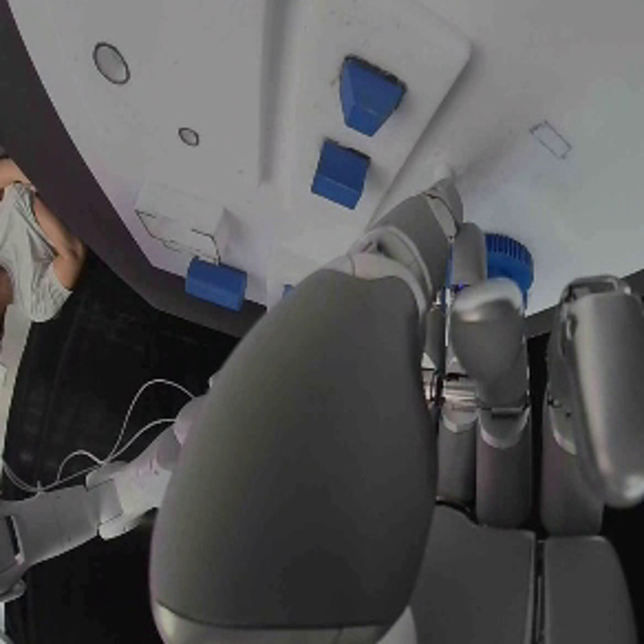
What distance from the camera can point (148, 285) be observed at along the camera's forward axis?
51.4cm

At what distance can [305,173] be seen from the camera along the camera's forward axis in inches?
5.46

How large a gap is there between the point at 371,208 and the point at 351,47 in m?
0.075

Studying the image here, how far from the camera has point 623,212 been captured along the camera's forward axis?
0.296 feet

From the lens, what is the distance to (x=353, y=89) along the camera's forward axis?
0.267ft

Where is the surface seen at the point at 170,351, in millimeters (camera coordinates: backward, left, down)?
(-1358, 742, 113)

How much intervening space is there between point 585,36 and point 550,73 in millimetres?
17

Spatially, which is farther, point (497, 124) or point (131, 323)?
point (131, 323)

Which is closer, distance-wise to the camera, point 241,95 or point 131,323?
point 241,95

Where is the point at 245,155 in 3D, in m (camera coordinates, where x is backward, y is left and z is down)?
(-0.140, 0.040, -0.067)

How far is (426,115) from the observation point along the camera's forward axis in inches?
3.63

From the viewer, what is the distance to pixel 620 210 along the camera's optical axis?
0.295ft

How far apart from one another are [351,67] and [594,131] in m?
0.095

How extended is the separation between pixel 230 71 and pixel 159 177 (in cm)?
11.5

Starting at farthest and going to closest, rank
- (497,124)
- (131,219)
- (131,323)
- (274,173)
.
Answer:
(131,323) → (131,219) → (274,173) → (497,124)

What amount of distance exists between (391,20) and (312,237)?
13.7 centimetres

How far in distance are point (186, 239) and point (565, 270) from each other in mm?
275

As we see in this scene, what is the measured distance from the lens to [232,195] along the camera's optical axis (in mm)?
187

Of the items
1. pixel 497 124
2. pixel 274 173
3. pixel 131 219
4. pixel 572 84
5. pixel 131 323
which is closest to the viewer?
pixel 572 84

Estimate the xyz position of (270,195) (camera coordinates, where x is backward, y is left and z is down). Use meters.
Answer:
(-0.177, 0.033, -0.063)

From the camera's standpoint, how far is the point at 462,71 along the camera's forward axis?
8.0 cm

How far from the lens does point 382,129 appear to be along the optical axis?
4.08 inches

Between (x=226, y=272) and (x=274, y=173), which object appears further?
(x=226, y=272)
